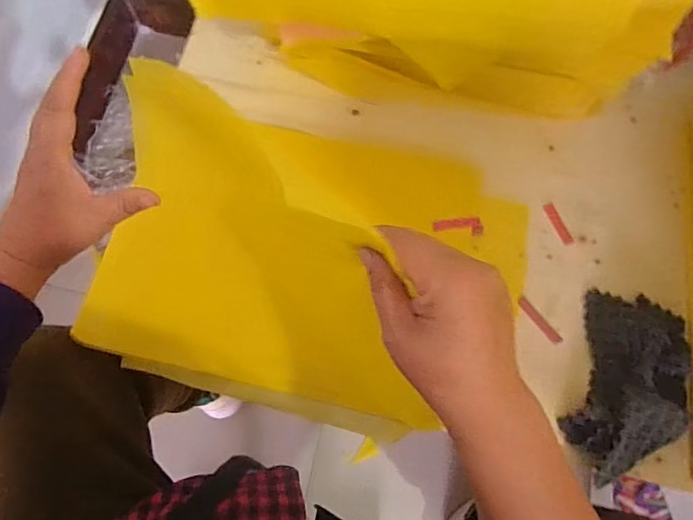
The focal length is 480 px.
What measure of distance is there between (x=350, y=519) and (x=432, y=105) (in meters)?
0.66

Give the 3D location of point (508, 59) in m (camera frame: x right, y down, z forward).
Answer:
(0.140, -0.174, 0.429)

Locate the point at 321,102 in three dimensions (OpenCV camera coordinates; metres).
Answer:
(-0.030, -0.181, 0.554)

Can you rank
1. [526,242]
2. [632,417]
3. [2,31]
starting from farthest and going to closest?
[2,31] → [526,242] → [632,417]

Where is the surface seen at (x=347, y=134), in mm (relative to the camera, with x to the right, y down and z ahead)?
(1, -142, 547)

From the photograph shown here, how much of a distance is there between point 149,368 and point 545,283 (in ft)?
1.32

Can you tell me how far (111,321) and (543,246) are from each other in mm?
438

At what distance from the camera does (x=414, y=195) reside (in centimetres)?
50.5

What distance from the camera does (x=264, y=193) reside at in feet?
1.60

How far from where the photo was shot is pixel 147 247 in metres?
0.47

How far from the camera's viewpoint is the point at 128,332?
458 millimetres

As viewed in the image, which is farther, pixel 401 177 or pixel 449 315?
pixel 401 177

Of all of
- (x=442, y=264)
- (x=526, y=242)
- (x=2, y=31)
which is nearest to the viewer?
(x=442, y=264)

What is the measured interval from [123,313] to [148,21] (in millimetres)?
872

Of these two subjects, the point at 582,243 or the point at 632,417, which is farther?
the point at 582,243

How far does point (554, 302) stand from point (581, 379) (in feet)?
0.25

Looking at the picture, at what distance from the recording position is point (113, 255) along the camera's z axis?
47.3 centimetres

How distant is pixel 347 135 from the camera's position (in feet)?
1.79

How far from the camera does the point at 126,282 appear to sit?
0.47 m

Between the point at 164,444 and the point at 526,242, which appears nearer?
the point at 526,242

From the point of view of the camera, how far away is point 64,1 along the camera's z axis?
2.773 ft

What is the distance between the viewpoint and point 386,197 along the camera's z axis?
1.659ft

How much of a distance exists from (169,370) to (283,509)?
175mm
